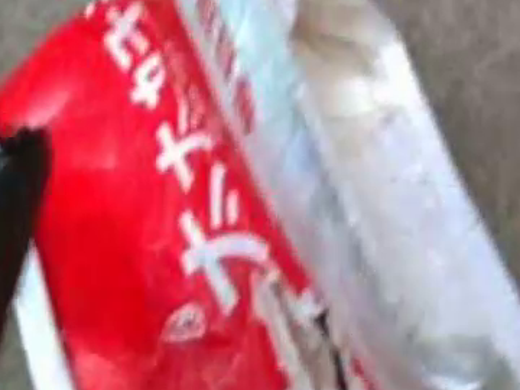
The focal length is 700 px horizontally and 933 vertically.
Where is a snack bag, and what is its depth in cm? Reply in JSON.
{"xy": [286, 350], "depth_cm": 13.8}
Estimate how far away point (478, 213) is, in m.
0.159
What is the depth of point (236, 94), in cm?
11.8
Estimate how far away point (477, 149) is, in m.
0.165
